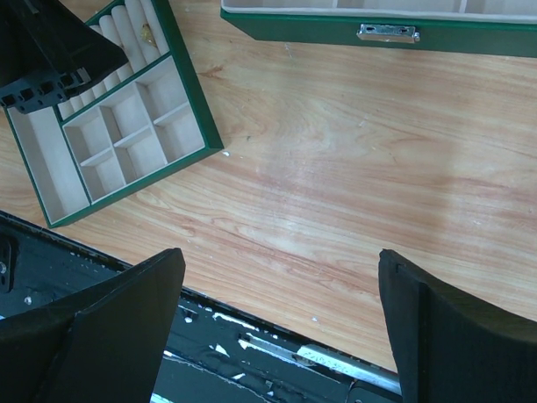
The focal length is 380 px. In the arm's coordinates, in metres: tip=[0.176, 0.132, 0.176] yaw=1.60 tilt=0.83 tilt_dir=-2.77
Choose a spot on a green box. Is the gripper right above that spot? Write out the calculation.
Green box: pixel (525, 39)
Where the gripper would land: (355, 214)
Offset right in the picture ≈ 0.104 m
Offset up in the picture ≈ 0.110 m
Picture right, in the arm's axes = (cos(yaw), sin(yaw)) = (cos(1.60), sin(1.60)) = (-0.029, 1.000)
Picture up, in the arm's axes = (-sin(yaw), cos(yaw)) = (-1.000, -0.029)
Move = offset right × picture right + offset up × picture up = 0.104 × (-0.029, 1.000) + 0.110 × (-1.000, -0.029) = (-0.113, 0.101) m
Goal = tip + move = (0.176, 0.132) + (-0.113, 0.101) = (0.063, 0.233) m
Distance to move = √((-0.113)² + 0.101²) = 0.152 m
Lined up (within 0.02 m)? 0.152 ≥ 0.02, so no
